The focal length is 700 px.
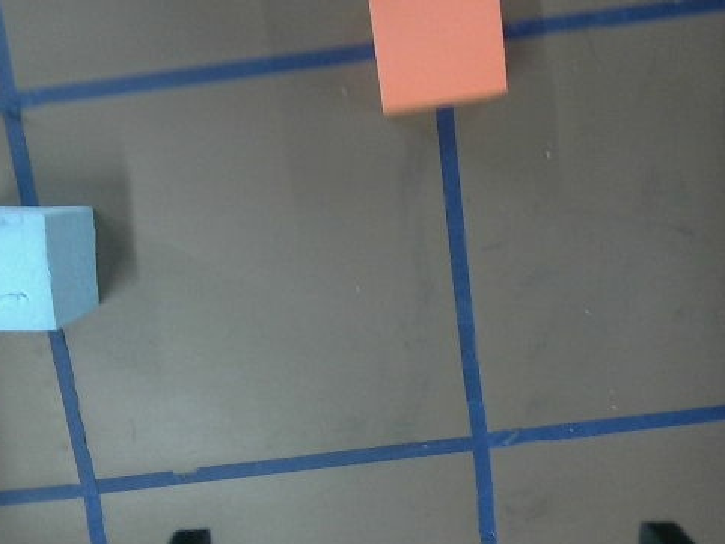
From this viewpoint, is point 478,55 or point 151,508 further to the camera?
point 151,508

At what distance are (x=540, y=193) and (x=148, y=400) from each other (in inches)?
10.21

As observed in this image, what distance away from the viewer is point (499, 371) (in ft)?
1.35

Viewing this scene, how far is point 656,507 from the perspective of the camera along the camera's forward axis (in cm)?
42.2

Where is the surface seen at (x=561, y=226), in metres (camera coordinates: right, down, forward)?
(0.112, -0.025, 0.396)

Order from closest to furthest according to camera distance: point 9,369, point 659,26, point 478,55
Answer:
point 478,55 → point 659,26 → point 9,369

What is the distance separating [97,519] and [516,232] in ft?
1.02

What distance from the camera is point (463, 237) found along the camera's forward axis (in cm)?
39.9

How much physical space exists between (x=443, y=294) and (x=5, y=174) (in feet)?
0.85

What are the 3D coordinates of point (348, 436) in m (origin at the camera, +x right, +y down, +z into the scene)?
(-0.008, 0.099, 0.420)

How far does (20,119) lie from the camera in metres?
0.40

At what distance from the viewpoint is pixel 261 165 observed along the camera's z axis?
1.298ft

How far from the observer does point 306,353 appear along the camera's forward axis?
1.352 feet

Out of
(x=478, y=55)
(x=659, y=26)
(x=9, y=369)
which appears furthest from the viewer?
(x=9, y=369)

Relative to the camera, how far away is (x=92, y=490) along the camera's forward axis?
0.43 meters

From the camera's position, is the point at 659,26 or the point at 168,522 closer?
the point at 659,26

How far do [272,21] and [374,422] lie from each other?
235mm

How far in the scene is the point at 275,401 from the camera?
0.42 meters

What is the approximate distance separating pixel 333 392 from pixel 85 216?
17.3cm

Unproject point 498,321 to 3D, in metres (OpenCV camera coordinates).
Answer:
(0.079, 0.029, 0.406)

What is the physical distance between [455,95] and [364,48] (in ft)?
0.26

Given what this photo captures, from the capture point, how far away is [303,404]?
41.7 centimetres
